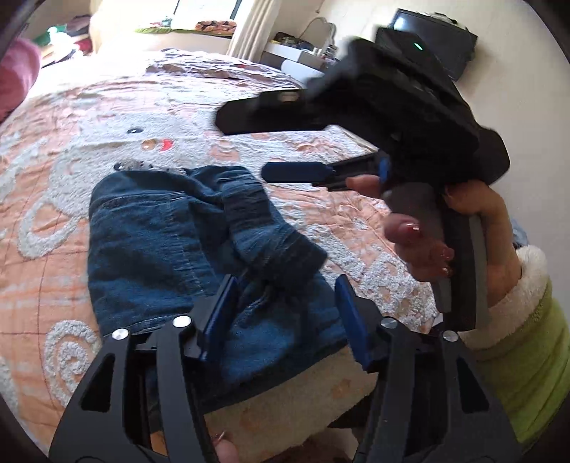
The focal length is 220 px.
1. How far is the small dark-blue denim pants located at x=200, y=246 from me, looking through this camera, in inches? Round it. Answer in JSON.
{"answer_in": 5}
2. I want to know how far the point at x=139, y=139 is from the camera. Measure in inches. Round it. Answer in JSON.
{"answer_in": 11}
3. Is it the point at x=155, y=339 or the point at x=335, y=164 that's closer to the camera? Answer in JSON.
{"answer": "point at x=155, y=339"}
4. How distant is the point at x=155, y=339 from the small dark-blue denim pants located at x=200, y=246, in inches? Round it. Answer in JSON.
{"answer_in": 3}
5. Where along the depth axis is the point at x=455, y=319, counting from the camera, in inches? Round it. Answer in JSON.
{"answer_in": 4}
